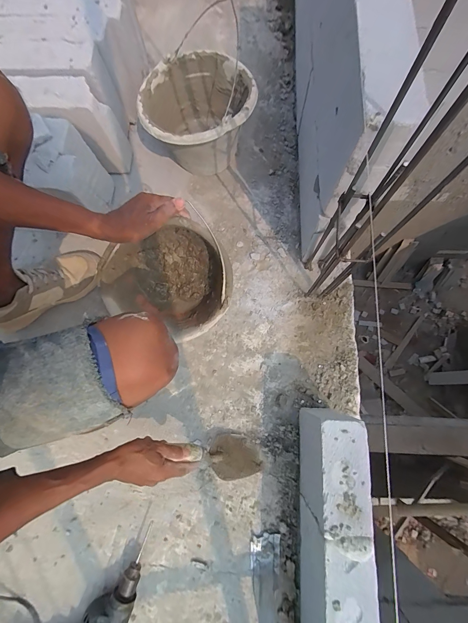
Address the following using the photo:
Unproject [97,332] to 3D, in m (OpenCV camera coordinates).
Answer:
(-0.162, 0.025, 0.342)

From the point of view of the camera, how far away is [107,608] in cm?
52.9

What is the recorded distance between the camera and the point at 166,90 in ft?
2.27

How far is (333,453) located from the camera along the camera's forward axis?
17.75 inches

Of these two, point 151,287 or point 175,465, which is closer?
point 175,465

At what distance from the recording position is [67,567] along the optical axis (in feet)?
1.94

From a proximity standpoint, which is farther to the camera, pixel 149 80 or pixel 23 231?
pixel 23 231

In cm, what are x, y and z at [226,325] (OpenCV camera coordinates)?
(-1.7, 3.3, 69.1)

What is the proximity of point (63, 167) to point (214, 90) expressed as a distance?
1.415ft

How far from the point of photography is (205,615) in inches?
22.49

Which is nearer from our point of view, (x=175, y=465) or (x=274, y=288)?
(x=175, y=465)

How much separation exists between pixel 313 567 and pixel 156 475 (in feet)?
1.25

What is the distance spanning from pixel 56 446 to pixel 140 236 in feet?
1.71

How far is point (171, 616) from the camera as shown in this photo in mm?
567

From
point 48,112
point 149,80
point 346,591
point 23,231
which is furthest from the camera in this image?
point 23,231

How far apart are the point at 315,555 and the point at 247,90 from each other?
1.00 m

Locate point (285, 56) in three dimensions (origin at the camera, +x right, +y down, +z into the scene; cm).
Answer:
(15.7, -78.4, 87.9)

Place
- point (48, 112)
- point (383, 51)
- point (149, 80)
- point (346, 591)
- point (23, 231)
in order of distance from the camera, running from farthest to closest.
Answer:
point (23, 231) > point (149, 80) > point (48, 112) > point (346, 591) > point (383, 51)

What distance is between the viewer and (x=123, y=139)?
732 millimetres

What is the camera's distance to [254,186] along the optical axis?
78.7cm

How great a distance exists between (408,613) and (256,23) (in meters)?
2.80

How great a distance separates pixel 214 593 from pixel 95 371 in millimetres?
575

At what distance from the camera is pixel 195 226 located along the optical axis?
487 mm
